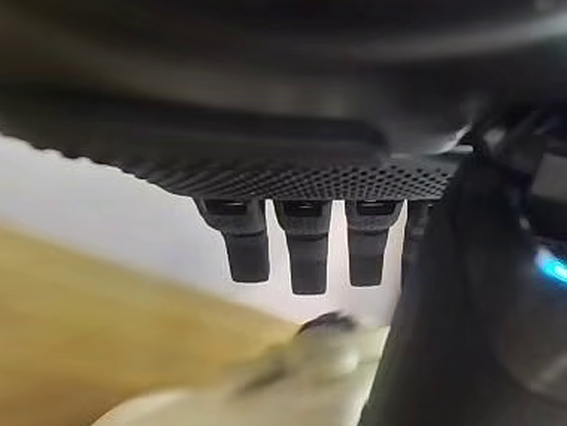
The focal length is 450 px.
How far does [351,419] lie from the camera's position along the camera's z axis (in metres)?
0.113

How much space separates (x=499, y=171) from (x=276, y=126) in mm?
30

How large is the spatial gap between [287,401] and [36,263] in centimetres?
10.9

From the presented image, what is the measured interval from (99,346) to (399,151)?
158 mm

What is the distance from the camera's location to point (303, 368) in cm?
12.8

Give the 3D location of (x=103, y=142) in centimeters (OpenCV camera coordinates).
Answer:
(-2.4, -0.9, 6.8)

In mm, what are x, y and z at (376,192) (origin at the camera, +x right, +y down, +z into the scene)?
(19, -4, 91)

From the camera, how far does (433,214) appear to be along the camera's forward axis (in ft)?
0.205

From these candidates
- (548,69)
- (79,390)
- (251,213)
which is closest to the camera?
(548,69)

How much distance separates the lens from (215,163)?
0.251ft

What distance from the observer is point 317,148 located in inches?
2.53

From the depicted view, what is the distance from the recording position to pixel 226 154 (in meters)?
0.071

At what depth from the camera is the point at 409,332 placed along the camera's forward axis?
0.064 m

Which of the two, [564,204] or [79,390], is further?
[79,390]

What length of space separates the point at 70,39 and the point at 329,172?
41 mm

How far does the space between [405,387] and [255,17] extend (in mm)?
54

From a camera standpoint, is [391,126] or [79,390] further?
[79,390]

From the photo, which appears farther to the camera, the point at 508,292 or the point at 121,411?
the point at 121,411

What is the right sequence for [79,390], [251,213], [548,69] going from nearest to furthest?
[548,69] < [251,213] < [79,390]

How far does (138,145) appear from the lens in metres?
0.069

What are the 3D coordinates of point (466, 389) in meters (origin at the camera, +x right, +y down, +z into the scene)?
(0.024, 0.024, 0.056)

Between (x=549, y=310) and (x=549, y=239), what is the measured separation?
1.1 cm

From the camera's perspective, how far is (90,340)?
0.594 ft
